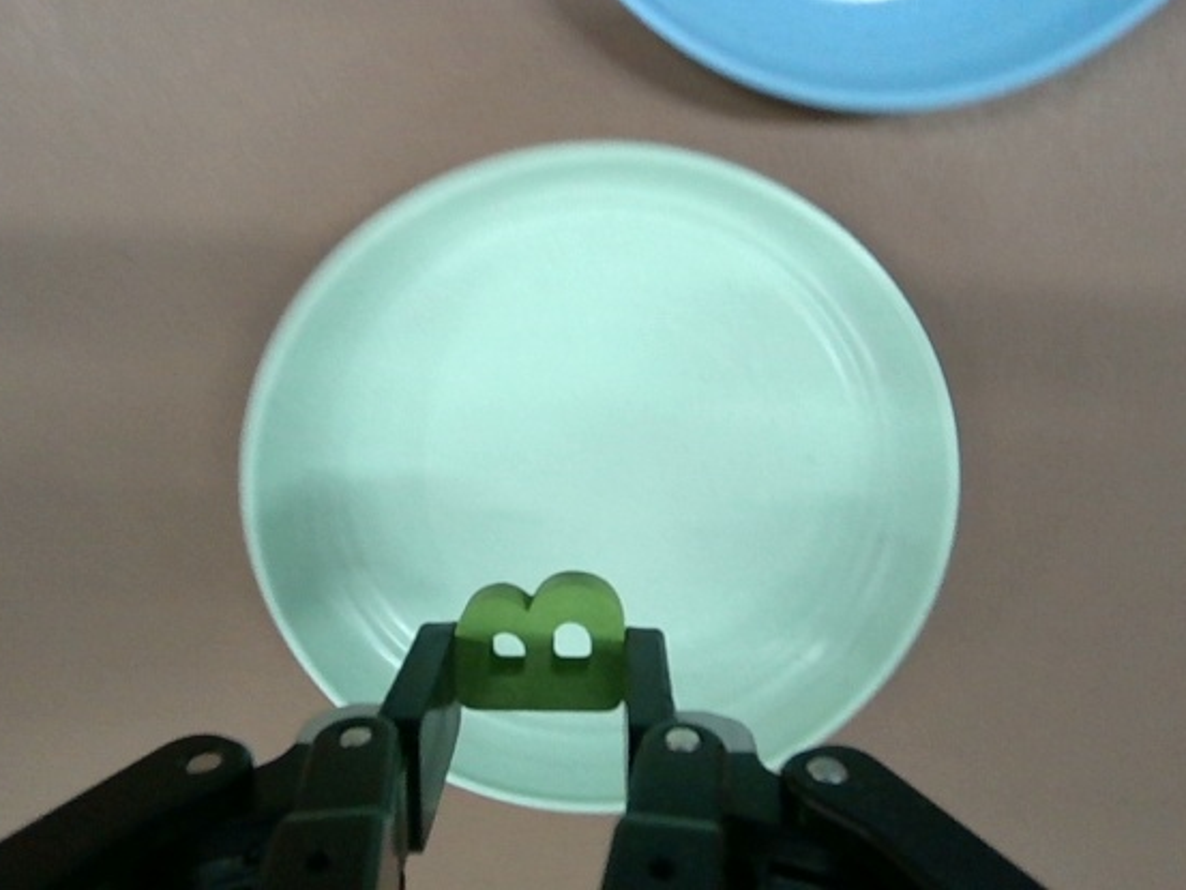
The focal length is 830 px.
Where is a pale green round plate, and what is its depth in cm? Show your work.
Location: (620, 363)
Opposite edges: (254, 390), (957, 488)
Size in pixels = √((957 - 254)² + (488 - 390)²) = 710 px
True size ≈ 19.1 cm
Distance from the camera = focal length · true size / size in pixels = 830 · 19.1 / 710 = 22.3 cm
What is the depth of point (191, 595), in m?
0.263
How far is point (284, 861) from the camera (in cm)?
8.6
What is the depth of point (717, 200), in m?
0.218
